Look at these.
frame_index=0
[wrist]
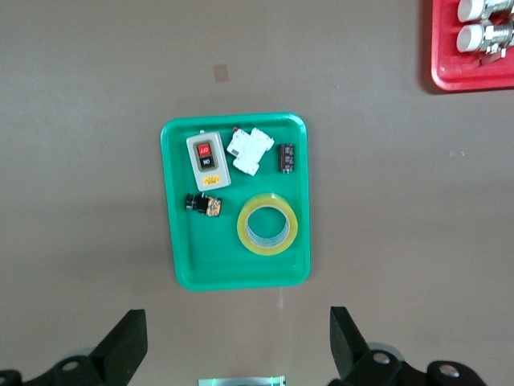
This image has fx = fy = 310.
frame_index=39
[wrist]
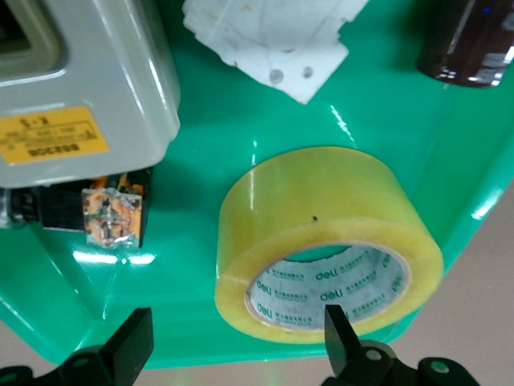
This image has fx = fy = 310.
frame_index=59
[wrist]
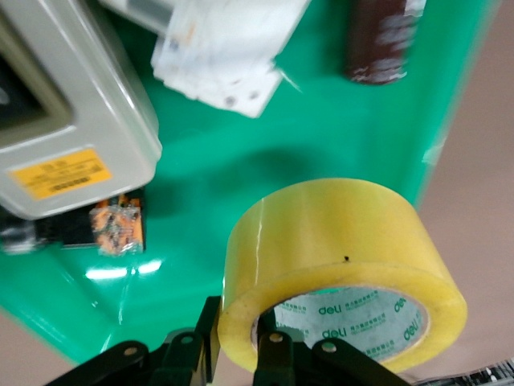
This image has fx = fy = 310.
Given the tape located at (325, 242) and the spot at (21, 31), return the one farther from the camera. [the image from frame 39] the tape located at (325, 242)
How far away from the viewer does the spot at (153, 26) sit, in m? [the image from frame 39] 0.104 m
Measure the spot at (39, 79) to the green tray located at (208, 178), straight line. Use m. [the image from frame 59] 0.104 m
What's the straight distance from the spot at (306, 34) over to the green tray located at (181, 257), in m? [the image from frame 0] 0.476 m
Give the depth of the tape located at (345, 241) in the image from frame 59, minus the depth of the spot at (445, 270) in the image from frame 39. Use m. -0.067 m
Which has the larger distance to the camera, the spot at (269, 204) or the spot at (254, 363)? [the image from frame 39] the spot at (254, 363)
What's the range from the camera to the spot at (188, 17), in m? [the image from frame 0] 0.546 m
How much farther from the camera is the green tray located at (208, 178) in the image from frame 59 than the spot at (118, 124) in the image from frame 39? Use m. 0.090 m
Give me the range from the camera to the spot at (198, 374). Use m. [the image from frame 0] 0.690 m
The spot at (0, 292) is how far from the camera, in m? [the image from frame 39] 0.170 m
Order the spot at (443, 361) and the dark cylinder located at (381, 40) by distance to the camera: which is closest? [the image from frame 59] the dark cylinder located at (381, 40)
